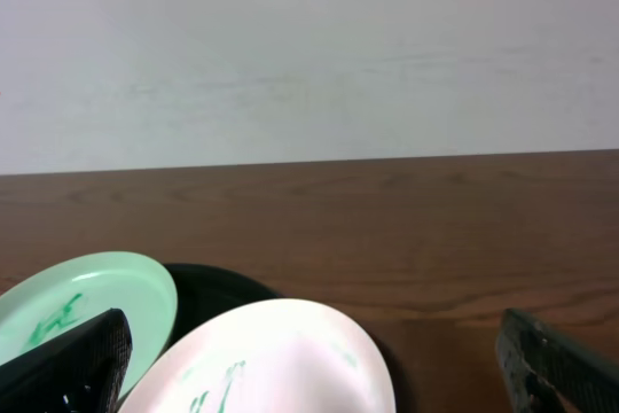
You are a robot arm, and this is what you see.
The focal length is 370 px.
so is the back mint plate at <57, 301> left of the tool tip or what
Yep.
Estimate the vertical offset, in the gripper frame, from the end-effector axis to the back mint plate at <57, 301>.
Down by 16.2 cm.
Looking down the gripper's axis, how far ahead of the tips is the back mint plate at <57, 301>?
21.3 cm.
